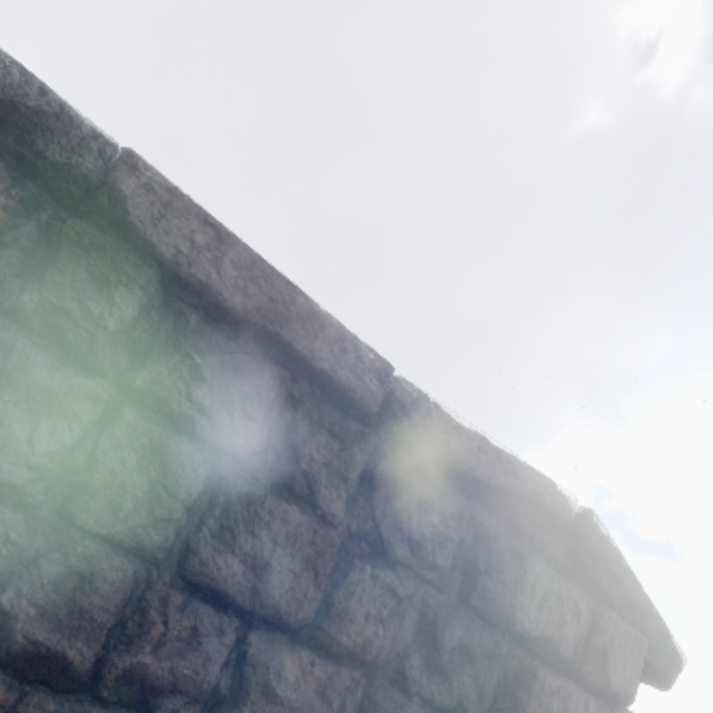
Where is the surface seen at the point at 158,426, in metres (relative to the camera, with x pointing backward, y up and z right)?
(-2.15, -0.23, -0.62)

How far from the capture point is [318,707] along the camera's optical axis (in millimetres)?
2296

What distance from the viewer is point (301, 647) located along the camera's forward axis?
2.30 metres

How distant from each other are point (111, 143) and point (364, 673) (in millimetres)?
1984

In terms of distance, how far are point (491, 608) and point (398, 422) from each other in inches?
36.9

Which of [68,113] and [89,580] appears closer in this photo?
[89,580]

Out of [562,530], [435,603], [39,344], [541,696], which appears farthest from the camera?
[562,530]

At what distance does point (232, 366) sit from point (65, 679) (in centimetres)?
109

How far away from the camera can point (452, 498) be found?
284 centimetres

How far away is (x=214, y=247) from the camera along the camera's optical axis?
2.35 meters

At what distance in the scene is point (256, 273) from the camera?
242 cm

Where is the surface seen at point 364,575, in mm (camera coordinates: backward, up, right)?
(-2509, -831, 27)

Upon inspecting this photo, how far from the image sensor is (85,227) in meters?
2.14

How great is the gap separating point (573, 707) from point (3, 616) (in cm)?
247

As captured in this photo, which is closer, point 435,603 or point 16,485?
point 16,485

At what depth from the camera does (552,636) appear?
3015mm

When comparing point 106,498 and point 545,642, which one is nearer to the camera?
point 106,498

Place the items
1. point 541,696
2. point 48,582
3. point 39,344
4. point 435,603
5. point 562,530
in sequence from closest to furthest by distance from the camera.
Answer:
1. point 48,582
2. point 39,344
3. point 435,603
4. point 541,696
5. point 562,530

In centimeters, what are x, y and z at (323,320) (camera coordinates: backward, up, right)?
(-255, 11, -12)

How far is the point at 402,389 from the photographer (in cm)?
273

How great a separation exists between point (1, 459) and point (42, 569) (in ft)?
1.08

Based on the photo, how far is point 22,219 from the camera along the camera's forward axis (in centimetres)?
204

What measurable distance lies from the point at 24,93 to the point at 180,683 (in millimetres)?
1804
